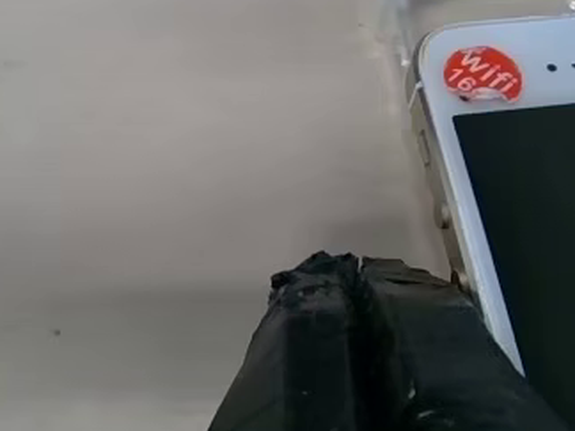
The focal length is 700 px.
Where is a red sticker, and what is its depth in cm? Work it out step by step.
Pixel: (478, 73)
Endpoints: (444, 70), (520, 76)
Span in the image = sqrt((520 - 444)**2 + (76 - 70)**2) = 76 px
Real span ~ 1.2 cm
Depth = focal length * real span / span in the image = 700 * 1.2 / 76 = 11.1 cm
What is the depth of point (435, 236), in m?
0.10
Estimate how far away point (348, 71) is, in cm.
11.3
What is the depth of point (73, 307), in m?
0.09
